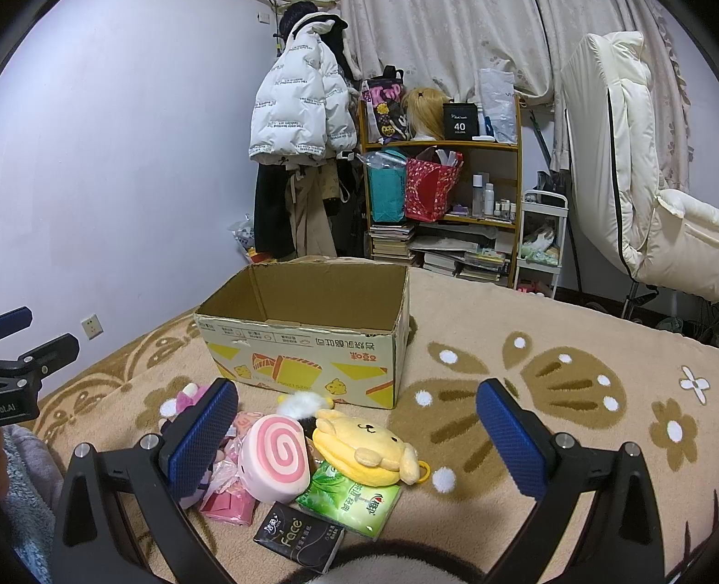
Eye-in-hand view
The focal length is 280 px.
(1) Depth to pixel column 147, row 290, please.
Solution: 103.2 cm.
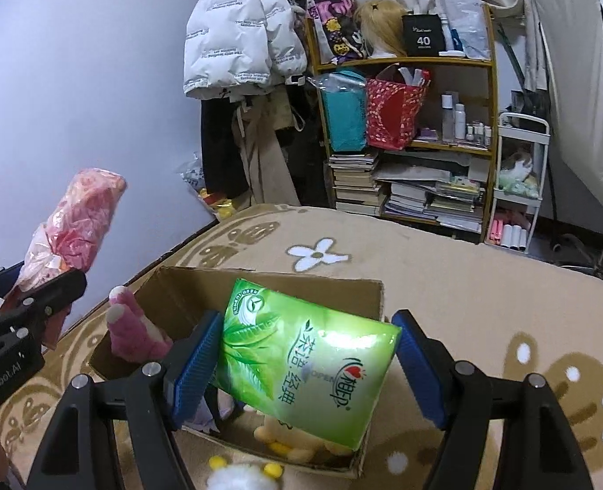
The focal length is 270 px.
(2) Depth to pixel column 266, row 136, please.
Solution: 108.8 cm.
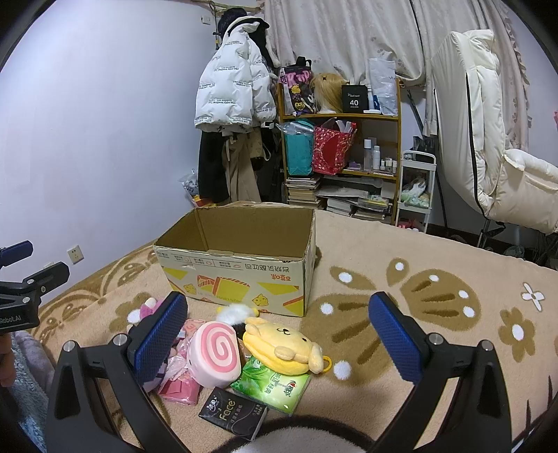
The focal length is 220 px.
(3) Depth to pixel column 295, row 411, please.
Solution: 17.7 cm.
